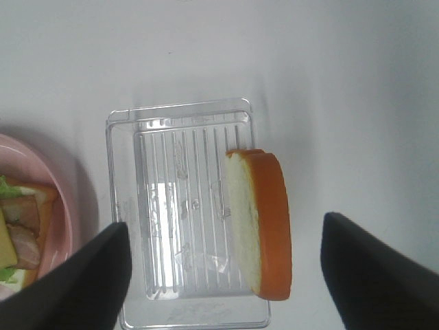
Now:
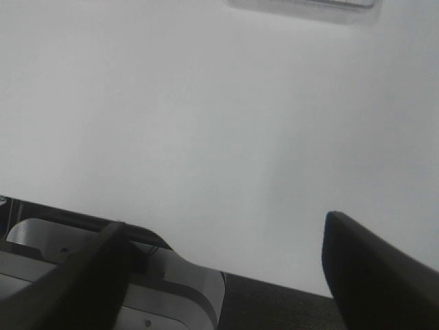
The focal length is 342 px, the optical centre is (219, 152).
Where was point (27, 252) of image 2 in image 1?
out of view
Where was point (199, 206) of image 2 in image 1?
out of view
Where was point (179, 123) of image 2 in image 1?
out of view
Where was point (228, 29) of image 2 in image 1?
[158, 319]
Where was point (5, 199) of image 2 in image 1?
out of view
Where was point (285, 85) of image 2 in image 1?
out of view
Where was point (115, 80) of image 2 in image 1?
out of view
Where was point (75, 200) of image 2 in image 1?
out of view
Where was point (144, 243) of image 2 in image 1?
out of view
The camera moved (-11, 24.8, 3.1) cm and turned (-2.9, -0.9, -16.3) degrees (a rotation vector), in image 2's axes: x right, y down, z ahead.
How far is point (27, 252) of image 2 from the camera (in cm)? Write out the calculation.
Same point in image 1: out of view, so can't triangulate
Estimated depth ≈ 36.7 cm
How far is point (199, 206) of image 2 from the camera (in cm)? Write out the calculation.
Same point in image 1: out of view, so can't triangulate
Estimated depth ≈ 33.6 cm
